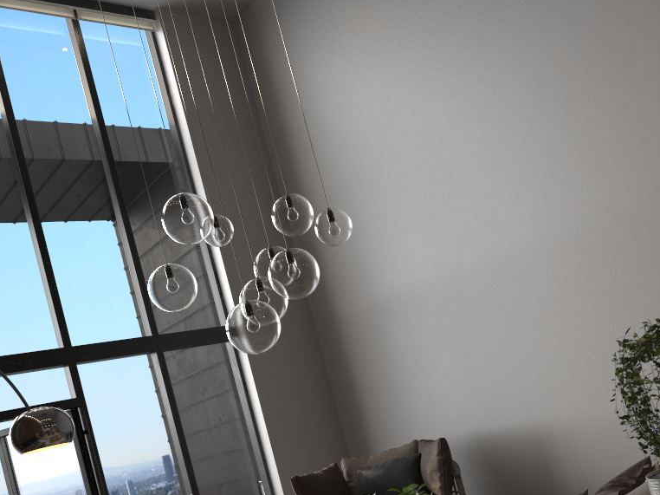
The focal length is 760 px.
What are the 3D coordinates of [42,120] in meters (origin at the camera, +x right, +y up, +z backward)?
(-2.72, 1.16, -7.68)

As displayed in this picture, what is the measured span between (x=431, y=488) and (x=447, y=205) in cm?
251

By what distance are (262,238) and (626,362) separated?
6957mm

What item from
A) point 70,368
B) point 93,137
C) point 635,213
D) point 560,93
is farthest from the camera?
point 93,137

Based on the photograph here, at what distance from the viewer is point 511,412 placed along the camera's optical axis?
6.42m

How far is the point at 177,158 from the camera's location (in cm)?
847

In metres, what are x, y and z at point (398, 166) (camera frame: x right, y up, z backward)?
(0.65, 0.75, -7.36)

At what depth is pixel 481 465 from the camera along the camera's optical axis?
670 cm

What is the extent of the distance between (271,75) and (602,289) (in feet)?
15.1

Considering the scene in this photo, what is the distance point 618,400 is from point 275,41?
5.33 meters

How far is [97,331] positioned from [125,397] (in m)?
0.67

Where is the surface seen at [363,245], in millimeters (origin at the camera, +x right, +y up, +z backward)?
(339, 11, -7786)

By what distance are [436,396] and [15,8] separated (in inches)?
212

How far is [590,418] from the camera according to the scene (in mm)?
5832

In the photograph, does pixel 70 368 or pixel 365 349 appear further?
pixel 365 349

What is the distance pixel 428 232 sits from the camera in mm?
7101

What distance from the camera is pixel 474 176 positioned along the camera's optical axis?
6.67m

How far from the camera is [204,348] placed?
7.83m

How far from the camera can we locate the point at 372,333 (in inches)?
305

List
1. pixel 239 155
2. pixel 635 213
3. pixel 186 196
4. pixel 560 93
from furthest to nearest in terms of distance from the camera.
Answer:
pixel 239 155 > pixel 560 93 > pixel 635 213 > pixel 186 196

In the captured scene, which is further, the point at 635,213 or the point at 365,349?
the point at 365,349

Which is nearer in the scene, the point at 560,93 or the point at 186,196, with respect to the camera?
the point at 186,196

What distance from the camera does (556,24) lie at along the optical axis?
603 centimetres
